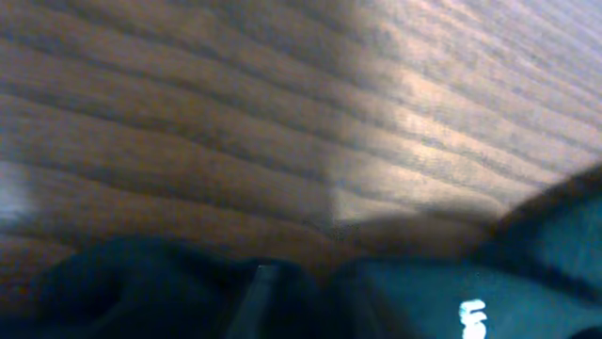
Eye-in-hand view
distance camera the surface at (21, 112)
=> Estimated at 2.7 in.
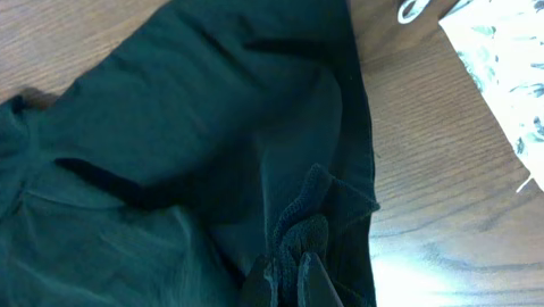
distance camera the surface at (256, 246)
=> Estimated at 14.4 in.
